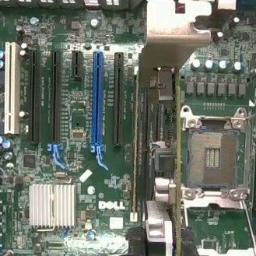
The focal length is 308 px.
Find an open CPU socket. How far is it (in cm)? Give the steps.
Location: (212, 156)
Opposite edges: (215, 117), (215, 204)
Apparent size = 204 - 117 = 87 px
Physical size ≈ 8.6 cm
Distance from the camera = focal length × physical size / apparent size = 308 × 8.6 / 87 = 30.4 cm
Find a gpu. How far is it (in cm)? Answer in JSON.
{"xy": [158, 120], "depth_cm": 30.4}
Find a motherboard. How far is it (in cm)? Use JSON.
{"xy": [66, 120], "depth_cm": 30.2}
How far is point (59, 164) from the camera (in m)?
0.298
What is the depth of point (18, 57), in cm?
29.1
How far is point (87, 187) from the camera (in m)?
0.306
